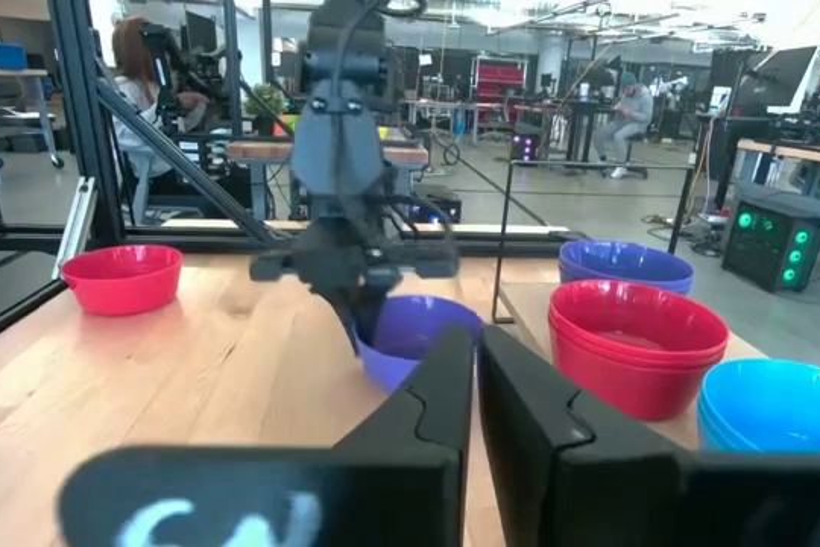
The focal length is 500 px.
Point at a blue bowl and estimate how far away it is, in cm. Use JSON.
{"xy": [632, 263], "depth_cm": 51.4}
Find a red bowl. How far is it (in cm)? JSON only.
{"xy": [629, 318], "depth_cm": 43.0}
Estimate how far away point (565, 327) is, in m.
0.356
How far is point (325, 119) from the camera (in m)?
0.357
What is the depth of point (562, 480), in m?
0.060
